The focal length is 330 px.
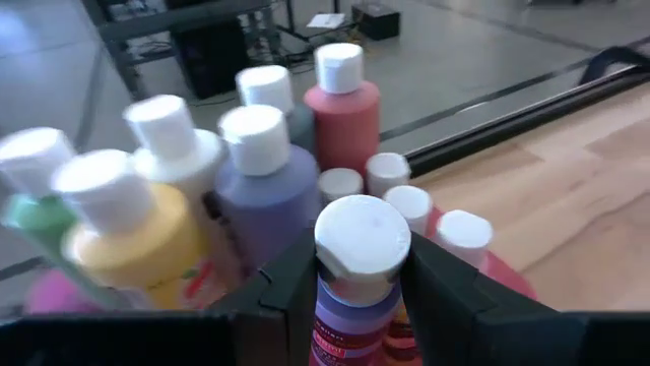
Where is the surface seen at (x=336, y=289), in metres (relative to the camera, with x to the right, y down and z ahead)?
(0.003, 0.030, 0.095)

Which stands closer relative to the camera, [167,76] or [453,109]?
[453,109]

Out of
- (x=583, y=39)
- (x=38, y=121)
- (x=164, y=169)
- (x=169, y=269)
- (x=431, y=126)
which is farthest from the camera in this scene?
(x=583, y=39)

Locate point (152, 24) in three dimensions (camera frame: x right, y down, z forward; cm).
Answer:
(-118.3, -108.8, 220.1)

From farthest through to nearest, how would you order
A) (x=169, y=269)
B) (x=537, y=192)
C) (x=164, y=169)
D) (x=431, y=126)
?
(x=431, y=126)
(x=537, y=192)
(x=164, y=169)
(x=169, y=269)

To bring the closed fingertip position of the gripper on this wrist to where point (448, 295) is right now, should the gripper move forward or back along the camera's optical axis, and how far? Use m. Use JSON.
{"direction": "back", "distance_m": 0.041}

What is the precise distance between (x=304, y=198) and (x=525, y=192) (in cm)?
26.7

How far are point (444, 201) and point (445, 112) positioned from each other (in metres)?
1.878

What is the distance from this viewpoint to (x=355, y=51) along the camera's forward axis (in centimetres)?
19.9

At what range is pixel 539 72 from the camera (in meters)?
2.304

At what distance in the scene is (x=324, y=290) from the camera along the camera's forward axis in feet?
0.332

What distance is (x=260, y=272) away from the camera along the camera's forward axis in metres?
0.075

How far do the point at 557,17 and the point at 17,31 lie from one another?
20.442 ft

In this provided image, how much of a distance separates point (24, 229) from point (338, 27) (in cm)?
322.6

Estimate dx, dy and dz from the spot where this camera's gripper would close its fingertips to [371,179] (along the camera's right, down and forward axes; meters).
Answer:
(0.018, -0.023, 0.104)

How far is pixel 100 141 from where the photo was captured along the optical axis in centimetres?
211.7

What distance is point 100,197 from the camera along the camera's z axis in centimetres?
12.1

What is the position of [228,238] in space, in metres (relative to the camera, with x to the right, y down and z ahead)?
(-0.061, 0.032, 0.202)

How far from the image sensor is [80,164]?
12.8 centimetres

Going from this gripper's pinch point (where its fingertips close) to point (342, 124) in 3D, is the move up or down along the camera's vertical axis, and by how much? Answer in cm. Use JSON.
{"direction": "up", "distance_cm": 5.7}

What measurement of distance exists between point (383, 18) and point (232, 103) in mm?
1600

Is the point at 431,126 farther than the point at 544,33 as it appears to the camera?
No

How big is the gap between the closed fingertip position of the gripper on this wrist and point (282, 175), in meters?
0.058

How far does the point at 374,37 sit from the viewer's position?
9.882 feet

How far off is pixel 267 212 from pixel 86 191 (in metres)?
0.068

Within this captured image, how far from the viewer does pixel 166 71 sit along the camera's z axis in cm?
282.0

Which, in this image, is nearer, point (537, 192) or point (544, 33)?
point (537, 192)
